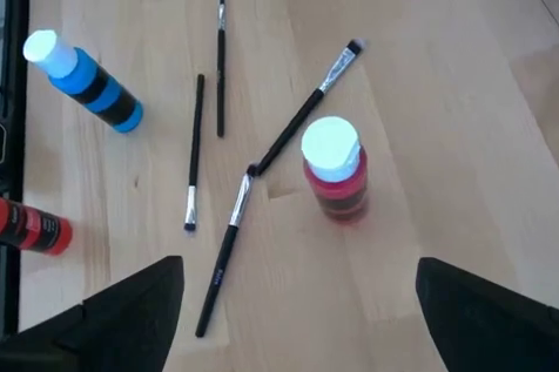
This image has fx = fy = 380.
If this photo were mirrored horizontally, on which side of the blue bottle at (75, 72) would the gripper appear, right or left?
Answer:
left
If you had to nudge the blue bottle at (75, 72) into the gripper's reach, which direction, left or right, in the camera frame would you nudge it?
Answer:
right
